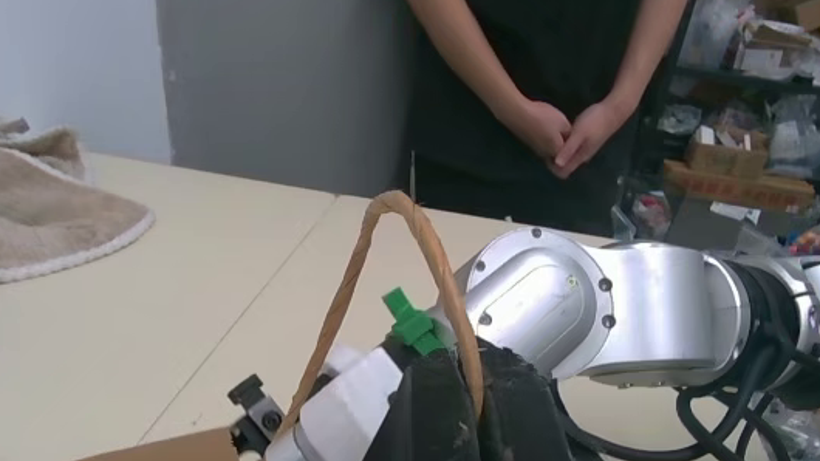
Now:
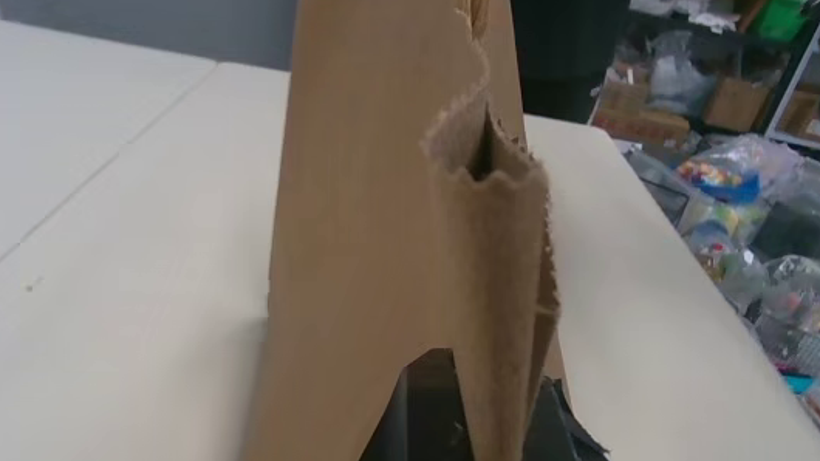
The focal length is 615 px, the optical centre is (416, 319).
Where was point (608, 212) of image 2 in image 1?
hidden
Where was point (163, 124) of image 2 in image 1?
[293, 264]
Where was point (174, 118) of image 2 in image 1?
[301, 257]
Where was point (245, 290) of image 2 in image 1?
hidden
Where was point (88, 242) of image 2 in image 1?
[234, 384]
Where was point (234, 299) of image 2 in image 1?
hidden
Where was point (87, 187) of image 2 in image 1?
[234, 331]
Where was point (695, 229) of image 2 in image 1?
hidden
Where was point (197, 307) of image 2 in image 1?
hidden
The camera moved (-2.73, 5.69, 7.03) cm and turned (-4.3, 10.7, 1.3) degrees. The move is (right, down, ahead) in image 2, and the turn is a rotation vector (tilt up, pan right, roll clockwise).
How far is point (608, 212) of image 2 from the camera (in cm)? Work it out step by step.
In image 1: hidden, so can't triangulate
Depth by eye ~ 46.7 cm
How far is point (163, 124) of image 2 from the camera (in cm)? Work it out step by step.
In image 1: (293, 264)
Lens distortion: small
With the camera's turn undone = (293, 264) rotated by (4.3, -10.7, -1.3) degrees = (164, 217)
Shift in y = 217 - 124 = 93 px
Pixels from centre = 217 - 319 = -102 px
Depth = (focal length * move down - pixels from centre * move ahead) / shift = (615 * 5.69 - (-102) * 7.03) / 93 = (3499.35 - (-717.06)) / 93 = 4216.41 / 93 = 45.3 cm
